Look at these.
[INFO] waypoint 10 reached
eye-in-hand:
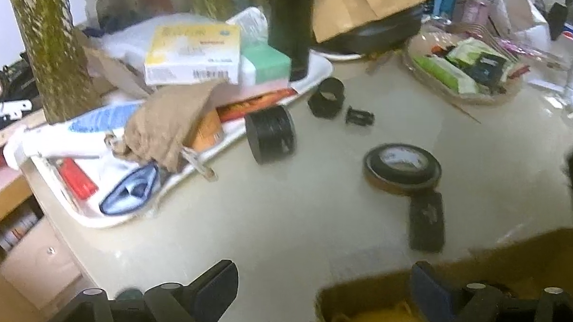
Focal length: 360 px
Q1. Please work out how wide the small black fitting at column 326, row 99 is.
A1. 42 millimeters

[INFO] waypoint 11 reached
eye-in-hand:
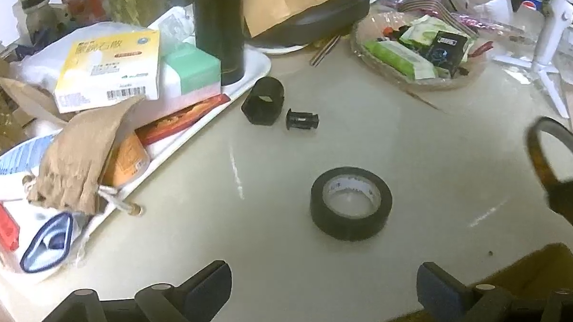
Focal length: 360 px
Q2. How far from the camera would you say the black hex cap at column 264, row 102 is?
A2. 385 millimeters

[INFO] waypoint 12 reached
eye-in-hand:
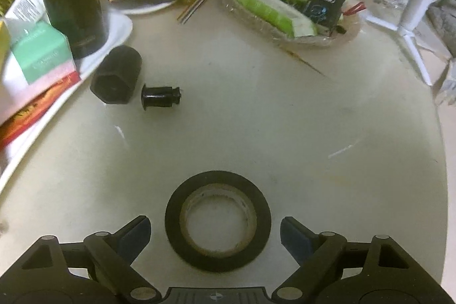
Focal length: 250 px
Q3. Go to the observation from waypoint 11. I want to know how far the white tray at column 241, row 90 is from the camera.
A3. 415 millimeters

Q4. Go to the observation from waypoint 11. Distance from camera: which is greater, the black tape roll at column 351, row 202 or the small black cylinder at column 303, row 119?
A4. The small black cylinder

